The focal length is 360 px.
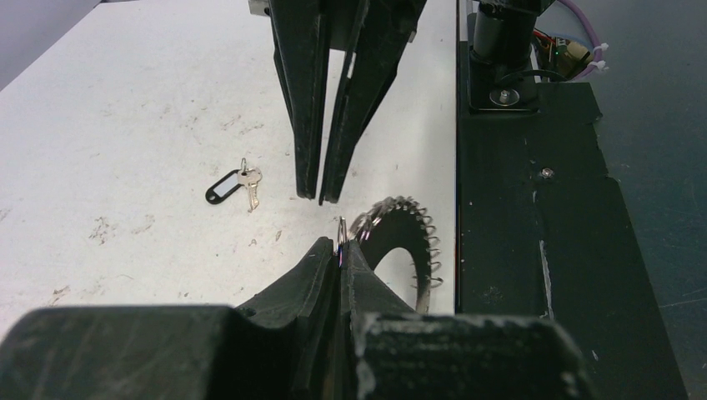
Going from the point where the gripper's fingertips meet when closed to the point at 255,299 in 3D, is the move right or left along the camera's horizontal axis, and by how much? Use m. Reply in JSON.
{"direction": "left", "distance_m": 0.017}

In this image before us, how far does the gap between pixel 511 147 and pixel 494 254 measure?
12.1cm

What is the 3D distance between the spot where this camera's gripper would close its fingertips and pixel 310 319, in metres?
0.08

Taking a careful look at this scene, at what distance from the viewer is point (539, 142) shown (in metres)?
0.35

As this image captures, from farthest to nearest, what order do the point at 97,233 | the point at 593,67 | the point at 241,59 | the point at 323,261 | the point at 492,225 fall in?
the point at 241,59
the point at 593,67
the point at 97,233
the point at 492,225
the point at 323,261

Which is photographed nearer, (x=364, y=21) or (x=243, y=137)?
(x=364, y=21)

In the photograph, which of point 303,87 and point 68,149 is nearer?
point 303,87

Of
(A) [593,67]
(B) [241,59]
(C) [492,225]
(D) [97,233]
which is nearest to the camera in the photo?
(C) [492,225]

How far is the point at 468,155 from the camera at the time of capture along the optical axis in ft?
1.16

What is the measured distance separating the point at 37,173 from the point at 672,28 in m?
0.78

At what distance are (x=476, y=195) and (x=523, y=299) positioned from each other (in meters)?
0.10

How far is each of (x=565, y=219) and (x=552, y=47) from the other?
0.849ft

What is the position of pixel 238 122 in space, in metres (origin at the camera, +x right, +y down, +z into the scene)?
(-0.136, -0.100, 0.436)

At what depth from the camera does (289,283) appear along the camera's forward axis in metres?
0.09

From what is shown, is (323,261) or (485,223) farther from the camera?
(485,223)

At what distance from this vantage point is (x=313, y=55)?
0.417 ft

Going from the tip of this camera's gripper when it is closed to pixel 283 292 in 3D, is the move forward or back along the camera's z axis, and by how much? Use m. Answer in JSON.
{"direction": "back", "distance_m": 0.061}

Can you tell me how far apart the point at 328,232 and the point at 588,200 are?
22.5 centimetres

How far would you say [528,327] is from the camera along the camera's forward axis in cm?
3.2

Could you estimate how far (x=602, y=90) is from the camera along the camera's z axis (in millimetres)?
380

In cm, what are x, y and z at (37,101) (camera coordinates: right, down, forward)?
(-47.1, -15.5, 53.4)

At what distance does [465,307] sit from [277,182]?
215 millimetres

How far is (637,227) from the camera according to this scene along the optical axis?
11.22 inches

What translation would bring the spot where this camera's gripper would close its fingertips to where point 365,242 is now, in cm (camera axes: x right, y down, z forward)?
(1.1, 0.0, 1.0)

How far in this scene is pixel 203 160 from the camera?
406 millimetres

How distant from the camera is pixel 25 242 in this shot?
1.218ft

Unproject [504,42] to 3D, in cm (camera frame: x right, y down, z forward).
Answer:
(16.5, -17.5, 38.5)
